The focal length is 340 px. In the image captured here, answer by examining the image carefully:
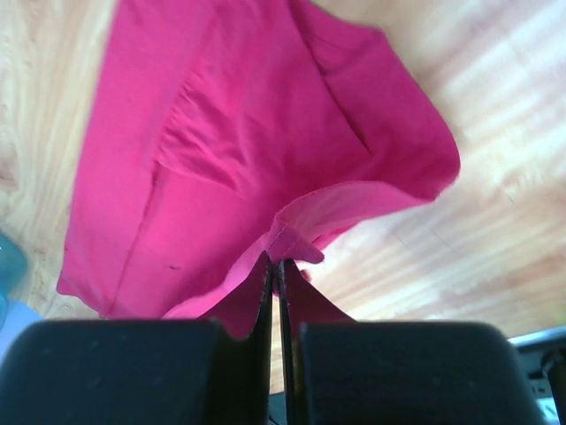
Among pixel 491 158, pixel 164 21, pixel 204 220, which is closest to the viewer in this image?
pixel 491 158

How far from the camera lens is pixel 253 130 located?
28.8 cm

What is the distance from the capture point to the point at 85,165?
0.397 metres

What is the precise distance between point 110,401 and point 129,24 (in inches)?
12.57

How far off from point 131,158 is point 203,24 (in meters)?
0.169

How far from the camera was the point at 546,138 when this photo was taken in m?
0.225

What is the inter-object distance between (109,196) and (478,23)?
0.401 meters

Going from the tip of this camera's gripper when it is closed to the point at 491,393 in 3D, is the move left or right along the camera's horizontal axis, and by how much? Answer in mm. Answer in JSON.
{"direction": "right", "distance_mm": 19}

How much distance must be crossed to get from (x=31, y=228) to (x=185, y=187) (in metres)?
0.371

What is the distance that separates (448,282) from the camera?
32.1cm

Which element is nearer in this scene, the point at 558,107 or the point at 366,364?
the point at 366,364

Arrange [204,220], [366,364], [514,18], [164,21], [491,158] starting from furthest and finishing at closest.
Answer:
1. [204,220]
2. [164,21]
3. [491,158]
4. [514,18]
5. [366,364]

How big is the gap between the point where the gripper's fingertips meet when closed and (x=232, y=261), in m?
0.260

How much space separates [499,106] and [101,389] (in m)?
0.266

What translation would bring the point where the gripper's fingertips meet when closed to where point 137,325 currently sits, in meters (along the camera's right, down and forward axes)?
(-0.013, -0.009, -0.116)

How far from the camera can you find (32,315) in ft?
2.613

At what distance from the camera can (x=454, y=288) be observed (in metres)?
0.322

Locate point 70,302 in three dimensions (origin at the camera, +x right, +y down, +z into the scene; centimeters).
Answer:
(-42.0, 18.4, 68.2)

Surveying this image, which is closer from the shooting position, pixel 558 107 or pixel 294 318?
pixel 294 318

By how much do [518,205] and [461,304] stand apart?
0.120 m

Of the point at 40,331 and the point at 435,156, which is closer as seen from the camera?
the point at 40,331

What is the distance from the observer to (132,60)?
0.968 ft

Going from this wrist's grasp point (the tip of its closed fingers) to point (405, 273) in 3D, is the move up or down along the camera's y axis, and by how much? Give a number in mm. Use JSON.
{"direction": "down", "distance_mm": 40}

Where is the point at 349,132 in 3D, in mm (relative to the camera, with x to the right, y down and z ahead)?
(54, -60, 264)

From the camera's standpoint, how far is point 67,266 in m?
0.570

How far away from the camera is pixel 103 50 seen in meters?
0.305

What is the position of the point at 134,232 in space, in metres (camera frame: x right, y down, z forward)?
(-0.188, 0.028, 0.445)
